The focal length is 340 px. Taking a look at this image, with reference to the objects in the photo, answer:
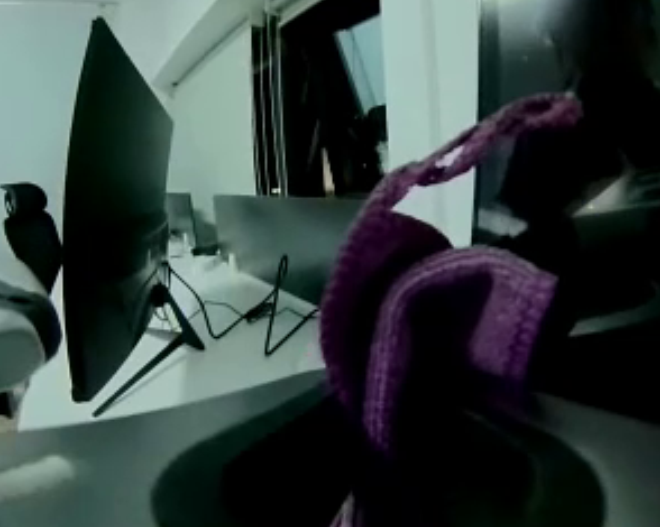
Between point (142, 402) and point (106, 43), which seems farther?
point (142, 402)

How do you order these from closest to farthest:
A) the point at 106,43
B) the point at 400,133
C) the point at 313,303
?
the point at 106,43 → the point at 400,133 → the point at 313,303

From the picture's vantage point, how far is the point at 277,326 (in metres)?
0.729

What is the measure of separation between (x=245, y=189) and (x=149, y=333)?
36.01 inches

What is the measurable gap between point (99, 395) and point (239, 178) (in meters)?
1.186

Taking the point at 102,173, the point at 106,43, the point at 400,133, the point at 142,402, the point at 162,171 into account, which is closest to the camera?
the point at 106,43

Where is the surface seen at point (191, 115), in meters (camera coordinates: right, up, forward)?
(-0.870, 0.870, 1.913)

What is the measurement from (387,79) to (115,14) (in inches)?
98.92

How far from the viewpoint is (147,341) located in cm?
68.8

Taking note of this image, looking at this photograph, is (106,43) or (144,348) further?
(144,348)

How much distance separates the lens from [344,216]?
635mm

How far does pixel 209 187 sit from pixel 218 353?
140.7cm

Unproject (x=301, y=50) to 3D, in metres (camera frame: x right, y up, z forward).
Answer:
(-0.141, 0.872, 1.239)

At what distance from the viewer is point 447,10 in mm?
452

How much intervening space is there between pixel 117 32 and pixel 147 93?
2.316 m

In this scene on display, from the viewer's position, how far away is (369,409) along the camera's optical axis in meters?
0.093

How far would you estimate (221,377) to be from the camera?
0.563m

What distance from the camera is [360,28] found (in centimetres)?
102.1

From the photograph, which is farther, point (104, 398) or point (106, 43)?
point (104, 398)

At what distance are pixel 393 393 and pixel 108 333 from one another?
390 millimetres

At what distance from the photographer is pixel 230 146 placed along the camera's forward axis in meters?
1.552

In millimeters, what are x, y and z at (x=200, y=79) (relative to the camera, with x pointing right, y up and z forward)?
(-779, 1024, 1748)

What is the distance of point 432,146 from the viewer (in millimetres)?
543
